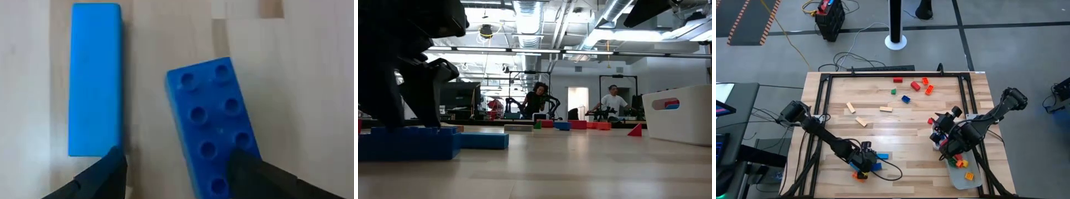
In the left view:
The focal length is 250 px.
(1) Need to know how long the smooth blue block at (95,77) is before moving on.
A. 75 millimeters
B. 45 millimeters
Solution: A.
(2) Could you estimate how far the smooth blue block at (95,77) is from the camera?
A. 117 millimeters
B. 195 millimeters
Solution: A.
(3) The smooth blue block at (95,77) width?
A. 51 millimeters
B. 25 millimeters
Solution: B.
